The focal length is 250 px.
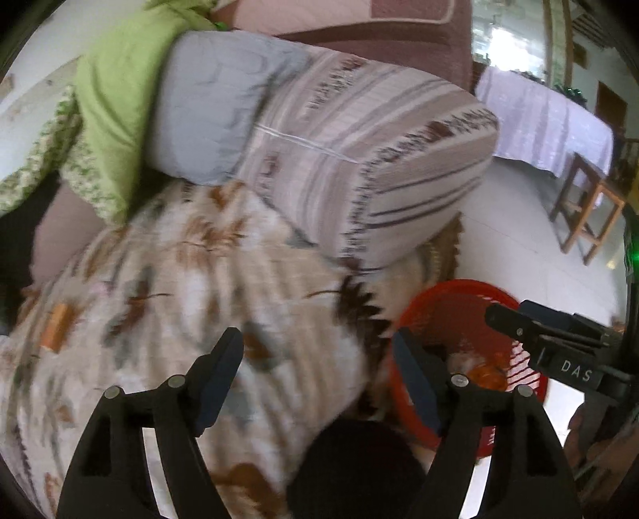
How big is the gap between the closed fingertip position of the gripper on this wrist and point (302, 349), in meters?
0.122

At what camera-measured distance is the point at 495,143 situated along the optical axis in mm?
240

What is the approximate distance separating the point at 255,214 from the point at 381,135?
0.249 meters

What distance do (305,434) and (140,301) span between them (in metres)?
0.287

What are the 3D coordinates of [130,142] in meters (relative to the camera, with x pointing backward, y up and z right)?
(-0.343, 0.252, -0.384)

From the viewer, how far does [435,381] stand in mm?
71

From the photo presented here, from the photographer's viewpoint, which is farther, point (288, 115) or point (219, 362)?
point (288, 115)

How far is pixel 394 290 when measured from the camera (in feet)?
0.945

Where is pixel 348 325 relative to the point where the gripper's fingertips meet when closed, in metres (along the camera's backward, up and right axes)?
(-0.129, -0.030, 0.033)

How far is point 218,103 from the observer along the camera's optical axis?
1.237ft

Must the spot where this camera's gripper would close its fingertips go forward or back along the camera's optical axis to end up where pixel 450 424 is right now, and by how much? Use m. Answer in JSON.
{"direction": "back", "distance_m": 0.080}

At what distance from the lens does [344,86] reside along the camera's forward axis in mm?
330

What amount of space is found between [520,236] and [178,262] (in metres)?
1.391

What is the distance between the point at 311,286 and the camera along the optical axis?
288mm

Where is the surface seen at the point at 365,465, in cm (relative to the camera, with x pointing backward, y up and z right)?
(-17.9, -19.6, 4.6)

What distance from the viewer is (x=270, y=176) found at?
405 mm

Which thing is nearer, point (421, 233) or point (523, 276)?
point (421, 233)

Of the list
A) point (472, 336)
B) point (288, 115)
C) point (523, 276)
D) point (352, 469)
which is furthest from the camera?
point (523, 276)

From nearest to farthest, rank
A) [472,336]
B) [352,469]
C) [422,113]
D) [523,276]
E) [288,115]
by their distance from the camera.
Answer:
[352,469]
[422,113]
[472,336]
[288,115]
[523,276]

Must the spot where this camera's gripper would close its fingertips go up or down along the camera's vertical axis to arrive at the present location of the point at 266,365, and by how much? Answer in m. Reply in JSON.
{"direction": "down", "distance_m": 0.063}

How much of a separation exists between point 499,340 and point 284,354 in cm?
28.2

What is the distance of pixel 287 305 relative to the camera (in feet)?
0.892

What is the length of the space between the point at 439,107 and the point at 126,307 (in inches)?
20.21

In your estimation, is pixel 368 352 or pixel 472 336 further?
pixel 472 336

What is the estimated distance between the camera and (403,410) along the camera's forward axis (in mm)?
177

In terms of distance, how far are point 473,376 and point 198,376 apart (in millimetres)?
302

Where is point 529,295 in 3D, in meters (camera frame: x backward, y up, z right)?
(-0.719, -0.118, 0.855)
